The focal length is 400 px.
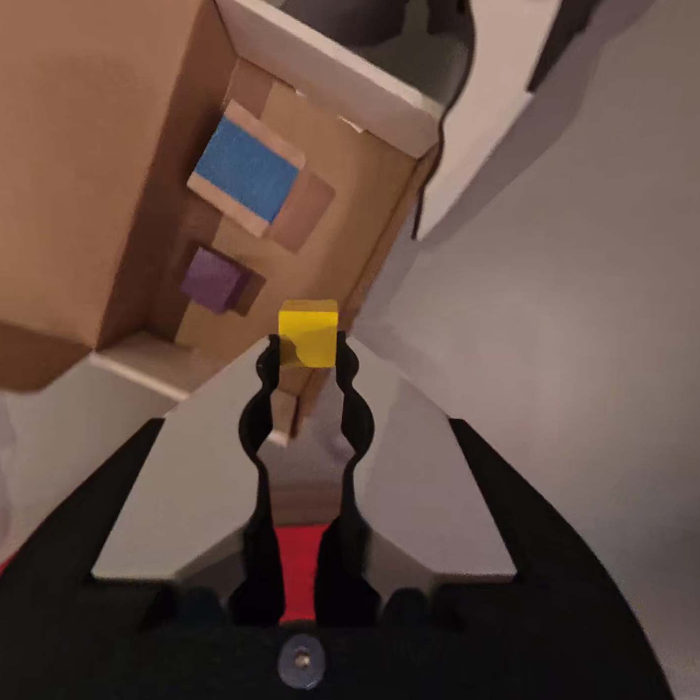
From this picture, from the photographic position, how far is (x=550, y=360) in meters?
0.245

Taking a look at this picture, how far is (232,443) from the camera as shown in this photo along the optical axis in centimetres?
8.4

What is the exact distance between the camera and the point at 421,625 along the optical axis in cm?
5.5

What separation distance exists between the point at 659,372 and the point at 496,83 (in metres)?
0.196

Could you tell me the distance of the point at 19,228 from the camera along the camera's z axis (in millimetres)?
145

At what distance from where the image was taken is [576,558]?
67 mm

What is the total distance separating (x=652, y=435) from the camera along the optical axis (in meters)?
0.259

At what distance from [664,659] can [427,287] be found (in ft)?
1.083

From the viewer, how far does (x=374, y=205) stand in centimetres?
22.0

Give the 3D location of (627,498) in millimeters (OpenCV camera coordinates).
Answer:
(174, 97, 269)

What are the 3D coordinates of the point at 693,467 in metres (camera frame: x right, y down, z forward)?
(0.208, 0.075, 0.266)

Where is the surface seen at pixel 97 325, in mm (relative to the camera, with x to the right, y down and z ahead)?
(-115, -10, 171)

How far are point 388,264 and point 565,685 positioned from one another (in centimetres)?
19.8

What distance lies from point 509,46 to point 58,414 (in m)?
0.287

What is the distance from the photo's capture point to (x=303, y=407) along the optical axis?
20.9cm

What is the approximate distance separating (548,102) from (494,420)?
0.166 metres

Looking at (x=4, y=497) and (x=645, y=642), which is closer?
(x=645, y=642)

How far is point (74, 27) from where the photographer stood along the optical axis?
13.4 centimetres

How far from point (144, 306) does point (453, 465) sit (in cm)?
19.2
